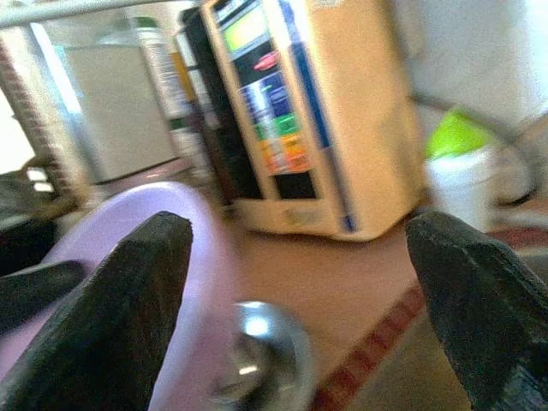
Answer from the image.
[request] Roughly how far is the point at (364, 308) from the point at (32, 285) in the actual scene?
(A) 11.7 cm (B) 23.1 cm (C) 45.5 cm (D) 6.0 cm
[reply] (B) 23.1 cm
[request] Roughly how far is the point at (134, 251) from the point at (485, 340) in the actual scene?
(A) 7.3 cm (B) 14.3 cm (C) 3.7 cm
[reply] (A) 7.3 cm
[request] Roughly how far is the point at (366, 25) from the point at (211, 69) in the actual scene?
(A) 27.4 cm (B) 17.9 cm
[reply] (B) 17.9 cm
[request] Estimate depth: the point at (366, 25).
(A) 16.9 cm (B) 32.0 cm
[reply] (B) 32.0 cm
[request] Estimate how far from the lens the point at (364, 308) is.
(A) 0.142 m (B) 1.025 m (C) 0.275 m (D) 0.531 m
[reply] (C) 0.275 m
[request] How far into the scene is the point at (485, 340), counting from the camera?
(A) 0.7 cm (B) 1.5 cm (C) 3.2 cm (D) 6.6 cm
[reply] (D) 6.6 cm
